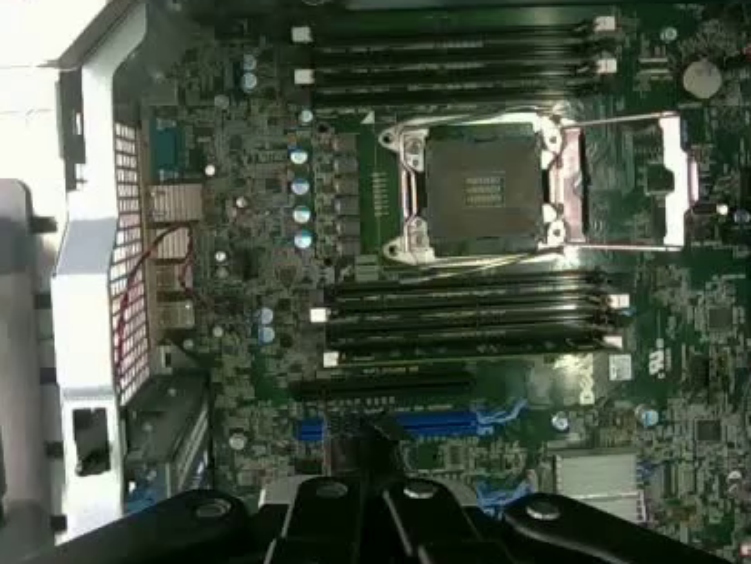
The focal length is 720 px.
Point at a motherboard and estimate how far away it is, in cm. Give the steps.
Pixel: (466, 226)
Opposite edges: (444, 12), (455, 479)
Span in pixels = sqrt((455 - 444)^2 + (479 - 12)^2) = 467 px
Real span: about 23.6 cm
Depth = focal length * real span / span in pixels = 720 * 23.6 / 467 = 36.4 cm
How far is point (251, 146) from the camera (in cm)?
35.6
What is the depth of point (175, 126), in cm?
34.9
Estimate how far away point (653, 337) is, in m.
0.365
